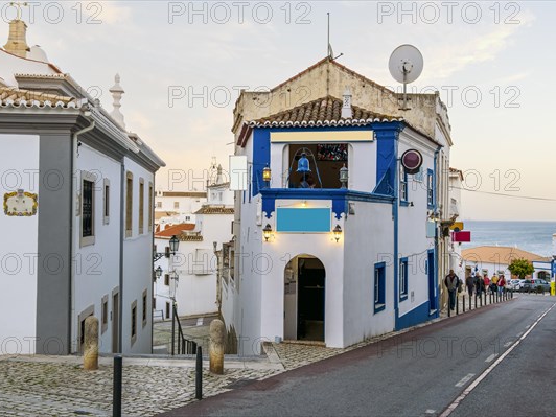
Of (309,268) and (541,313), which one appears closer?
(309,268)

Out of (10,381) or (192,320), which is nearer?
(10,381)

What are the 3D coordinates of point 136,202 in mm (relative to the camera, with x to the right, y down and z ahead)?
(-4790, -213, 20961)

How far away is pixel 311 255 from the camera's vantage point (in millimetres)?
15058

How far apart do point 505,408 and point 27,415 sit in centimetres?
689

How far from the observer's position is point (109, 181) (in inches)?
631

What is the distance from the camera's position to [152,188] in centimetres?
2536

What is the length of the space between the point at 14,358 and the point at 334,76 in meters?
16.6

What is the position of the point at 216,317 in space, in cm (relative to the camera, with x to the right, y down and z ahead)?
(-431, 766, 4376)

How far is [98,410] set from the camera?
8557 millimetres

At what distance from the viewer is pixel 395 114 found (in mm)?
24462

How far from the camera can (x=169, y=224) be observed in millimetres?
74415

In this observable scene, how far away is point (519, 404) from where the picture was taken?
9.75m

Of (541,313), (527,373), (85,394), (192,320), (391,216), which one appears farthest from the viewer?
(192,320)

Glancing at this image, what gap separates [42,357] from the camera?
38.9ft

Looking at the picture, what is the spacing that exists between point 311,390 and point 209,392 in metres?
1.72

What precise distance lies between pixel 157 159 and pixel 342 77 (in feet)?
25.8

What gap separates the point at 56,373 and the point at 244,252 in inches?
409

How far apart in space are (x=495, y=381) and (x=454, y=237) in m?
18.7

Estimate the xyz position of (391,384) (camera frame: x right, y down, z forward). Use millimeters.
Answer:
(2003, 3102, 11001)

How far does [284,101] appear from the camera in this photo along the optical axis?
24.9 m

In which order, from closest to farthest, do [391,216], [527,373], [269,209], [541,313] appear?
[527,373] < [269,209] < [391,216] < [541,313]

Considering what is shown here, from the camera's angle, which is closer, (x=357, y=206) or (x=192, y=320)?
(x=357, y=206)
